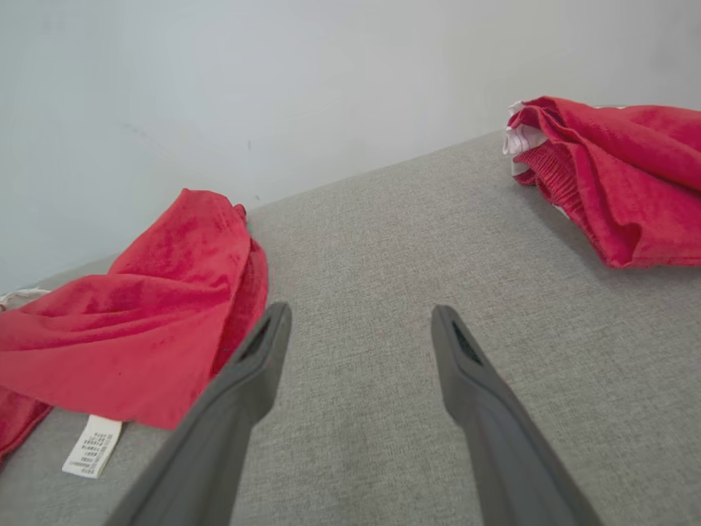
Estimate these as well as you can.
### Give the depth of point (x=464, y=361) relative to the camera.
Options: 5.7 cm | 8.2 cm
8.2 cm

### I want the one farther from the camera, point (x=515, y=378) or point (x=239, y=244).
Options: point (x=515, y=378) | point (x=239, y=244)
point (x=239, y=244)

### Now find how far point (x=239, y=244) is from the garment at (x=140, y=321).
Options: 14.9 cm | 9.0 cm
9.0 cm

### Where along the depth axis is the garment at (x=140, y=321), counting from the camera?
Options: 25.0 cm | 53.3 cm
25.0 cm

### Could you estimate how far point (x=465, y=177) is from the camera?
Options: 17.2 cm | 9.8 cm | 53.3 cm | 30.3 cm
30.3 cm

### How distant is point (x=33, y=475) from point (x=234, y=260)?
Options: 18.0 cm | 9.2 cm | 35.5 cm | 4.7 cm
18.0 cm

